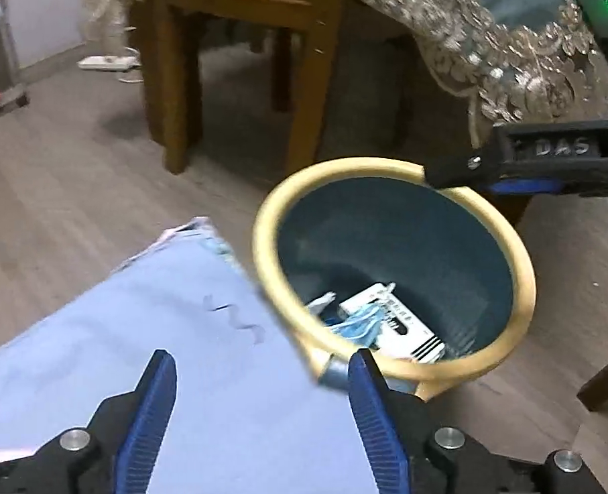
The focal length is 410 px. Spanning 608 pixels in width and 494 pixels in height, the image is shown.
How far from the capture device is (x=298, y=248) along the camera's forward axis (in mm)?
452

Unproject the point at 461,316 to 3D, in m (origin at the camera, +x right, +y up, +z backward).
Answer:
(0.193, -0.082, -0.472)

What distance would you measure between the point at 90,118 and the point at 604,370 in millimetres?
1285

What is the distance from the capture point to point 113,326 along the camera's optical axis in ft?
0.972

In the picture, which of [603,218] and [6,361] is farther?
[603,218]

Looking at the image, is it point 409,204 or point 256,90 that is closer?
point 409,204

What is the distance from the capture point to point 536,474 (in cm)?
6.7

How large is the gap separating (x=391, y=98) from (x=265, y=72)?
41.4cm

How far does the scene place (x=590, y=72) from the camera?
30.3 centimetres

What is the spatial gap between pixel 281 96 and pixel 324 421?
934mm

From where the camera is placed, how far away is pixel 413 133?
0.929 metres

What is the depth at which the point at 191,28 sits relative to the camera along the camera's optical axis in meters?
0.684

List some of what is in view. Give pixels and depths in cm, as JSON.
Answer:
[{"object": "light blue cloth", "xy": [133, 344], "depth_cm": 28.9}]

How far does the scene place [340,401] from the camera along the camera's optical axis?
27.4cm

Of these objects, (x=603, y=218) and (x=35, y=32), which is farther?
(x=35, y=32)

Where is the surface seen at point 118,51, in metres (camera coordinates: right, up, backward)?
(-0.371, 0.408, -0.722)

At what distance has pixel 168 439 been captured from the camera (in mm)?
244

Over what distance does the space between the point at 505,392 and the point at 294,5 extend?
0.620m
